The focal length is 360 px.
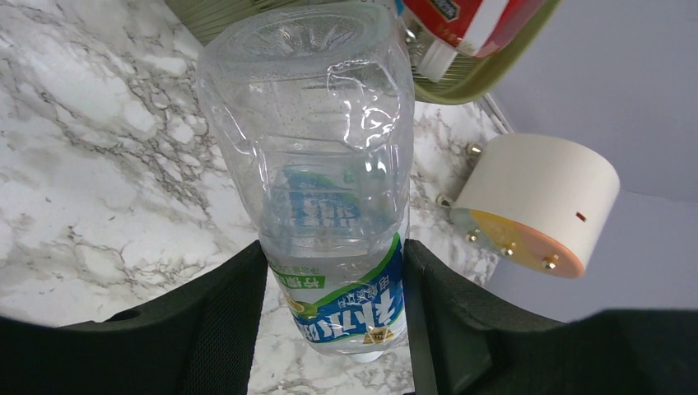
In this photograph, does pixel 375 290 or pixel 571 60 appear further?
pixel 571 60

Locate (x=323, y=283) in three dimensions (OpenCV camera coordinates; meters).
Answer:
(-0.011, 0.031, 0.135)

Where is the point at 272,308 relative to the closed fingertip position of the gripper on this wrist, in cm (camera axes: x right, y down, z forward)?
(-11.2, 14.0, 38.4)

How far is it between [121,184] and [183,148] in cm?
7.3

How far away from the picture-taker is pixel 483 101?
0.726 m

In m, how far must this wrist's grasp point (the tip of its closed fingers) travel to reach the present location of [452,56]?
0.120

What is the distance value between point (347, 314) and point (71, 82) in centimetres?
35.6

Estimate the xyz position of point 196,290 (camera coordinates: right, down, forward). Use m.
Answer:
(-0.040, 0.023, 0.092)

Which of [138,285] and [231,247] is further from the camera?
[231,247]

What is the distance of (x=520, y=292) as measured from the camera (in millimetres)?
906

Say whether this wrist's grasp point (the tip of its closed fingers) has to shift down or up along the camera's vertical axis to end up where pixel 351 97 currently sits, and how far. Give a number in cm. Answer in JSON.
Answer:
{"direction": "up", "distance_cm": 5.2}

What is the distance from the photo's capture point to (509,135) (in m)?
0.650

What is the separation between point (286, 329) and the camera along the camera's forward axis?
0.557m

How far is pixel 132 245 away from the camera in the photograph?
39.6 cm

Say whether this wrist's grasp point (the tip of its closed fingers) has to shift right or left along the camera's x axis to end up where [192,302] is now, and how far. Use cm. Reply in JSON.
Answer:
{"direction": "left", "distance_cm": 3.0}

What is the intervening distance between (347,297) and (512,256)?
25.07 inches

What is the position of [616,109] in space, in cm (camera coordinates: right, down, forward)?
(44.6, -15.6, 59.7)

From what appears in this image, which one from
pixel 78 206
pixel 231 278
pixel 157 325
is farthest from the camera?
pixel 78 206

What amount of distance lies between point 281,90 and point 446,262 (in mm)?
732

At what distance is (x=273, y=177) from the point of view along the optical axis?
122 millimetres

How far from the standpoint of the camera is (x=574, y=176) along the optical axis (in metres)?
0.552

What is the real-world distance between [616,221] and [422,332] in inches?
37.23

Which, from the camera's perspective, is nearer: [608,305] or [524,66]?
[524,66]

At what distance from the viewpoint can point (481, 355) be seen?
0.205 feet

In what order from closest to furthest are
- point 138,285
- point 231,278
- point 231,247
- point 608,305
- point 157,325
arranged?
point 157,325 → point 231,278 → point 138,285 → point 231,247 → point 608,305

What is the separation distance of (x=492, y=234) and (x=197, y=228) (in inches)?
19.58

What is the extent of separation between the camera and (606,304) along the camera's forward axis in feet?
2.579
